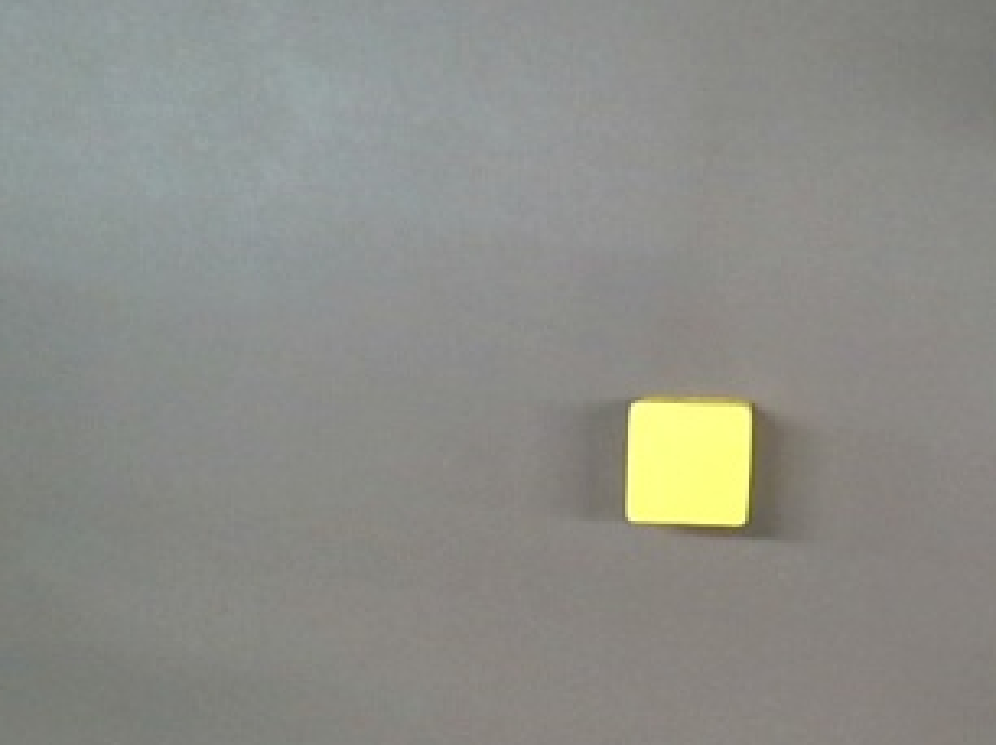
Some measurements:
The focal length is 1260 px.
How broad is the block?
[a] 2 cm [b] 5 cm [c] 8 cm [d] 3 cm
b
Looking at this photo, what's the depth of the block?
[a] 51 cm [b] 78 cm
a
